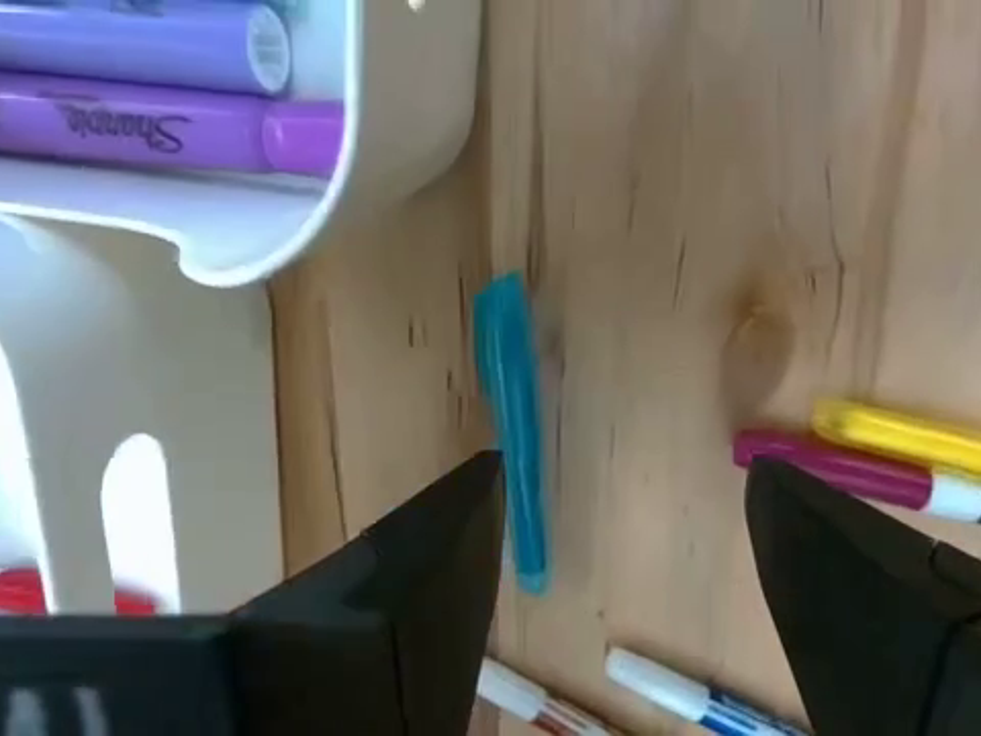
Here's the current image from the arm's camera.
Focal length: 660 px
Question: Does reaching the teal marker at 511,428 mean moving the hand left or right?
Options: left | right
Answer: left

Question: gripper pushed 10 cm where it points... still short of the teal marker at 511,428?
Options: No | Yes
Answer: No

